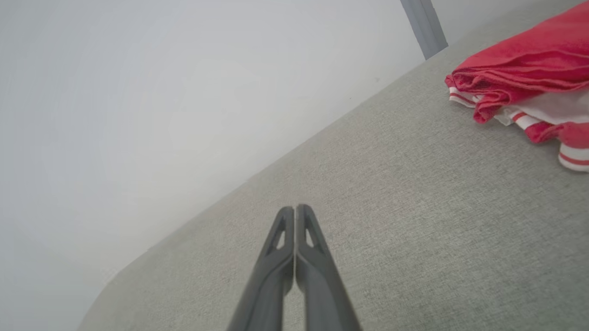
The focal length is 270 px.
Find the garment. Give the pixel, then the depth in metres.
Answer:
(549, 81), 0.165 metres

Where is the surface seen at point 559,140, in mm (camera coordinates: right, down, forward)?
(187, -18, 184)

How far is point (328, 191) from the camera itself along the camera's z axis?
0.307 meters

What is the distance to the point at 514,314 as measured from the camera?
0.142 meters

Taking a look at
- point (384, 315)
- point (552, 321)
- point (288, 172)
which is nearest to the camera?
point (552, 321)

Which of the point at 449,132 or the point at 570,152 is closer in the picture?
the point at 570,152

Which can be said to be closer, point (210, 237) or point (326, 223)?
point (326, 223)

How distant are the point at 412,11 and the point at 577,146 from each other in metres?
0.503

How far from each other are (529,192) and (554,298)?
0.223 ft

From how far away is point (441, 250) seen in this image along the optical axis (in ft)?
0.611

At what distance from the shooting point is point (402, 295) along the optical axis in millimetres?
182

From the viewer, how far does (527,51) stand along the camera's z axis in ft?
0.618

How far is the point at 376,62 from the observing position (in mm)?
584

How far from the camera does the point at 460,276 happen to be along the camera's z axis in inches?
6.64

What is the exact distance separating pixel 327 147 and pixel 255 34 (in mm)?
297

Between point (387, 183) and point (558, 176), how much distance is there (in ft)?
0.398

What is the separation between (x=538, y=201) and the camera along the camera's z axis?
168 millimetres

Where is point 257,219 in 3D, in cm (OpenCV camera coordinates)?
(-5.0, 7.3, 35.9)
